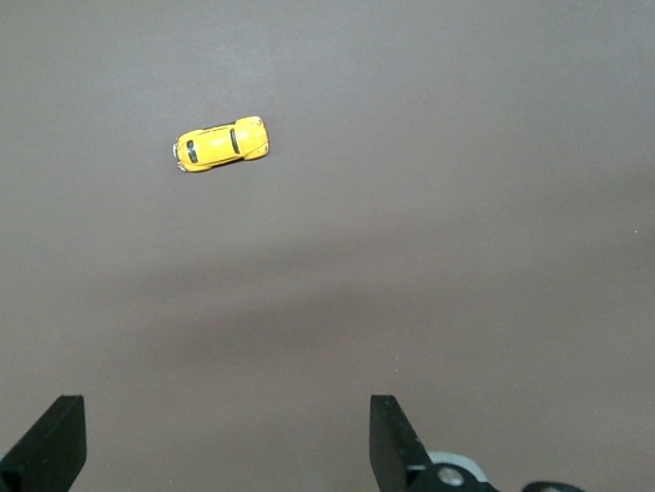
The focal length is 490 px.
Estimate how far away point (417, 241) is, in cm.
60.0
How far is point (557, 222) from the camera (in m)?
0.599
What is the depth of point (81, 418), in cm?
15.4
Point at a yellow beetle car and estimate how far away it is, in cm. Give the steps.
Position in the image: (220, 145)
Endpoints: (174, 156), (268, 134)
Size in pixels = √((268 − 174)² + (156 − 134)²) = 97 px
Physical size ≈ 11.2 cm
Distance from the camera = focal length × physical size / size in pixels = 490 × 11.2 / 97 = 56.6 cm
